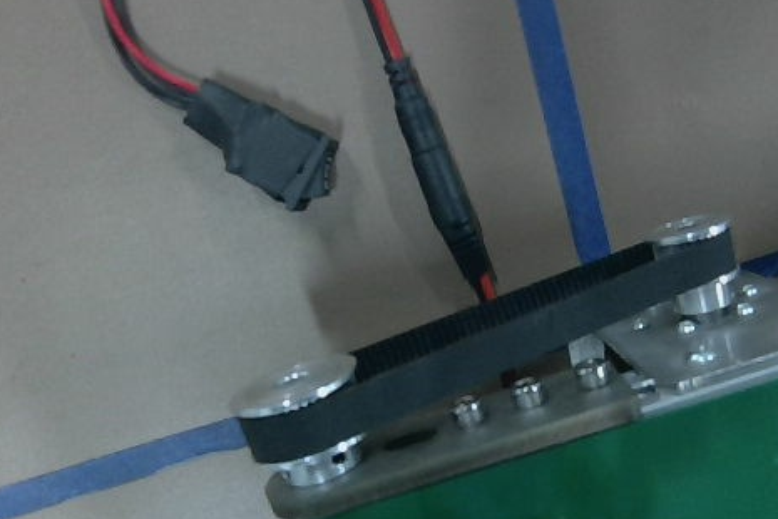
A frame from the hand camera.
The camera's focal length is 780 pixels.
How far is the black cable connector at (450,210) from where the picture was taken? 21 cm or so.
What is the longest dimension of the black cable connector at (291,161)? I'd guess 4 cm.
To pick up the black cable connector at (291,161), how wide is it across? Probably around 2 cm.
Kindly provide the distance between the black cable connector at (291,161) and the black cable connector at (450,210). Roughly 4 cm in a straight line.
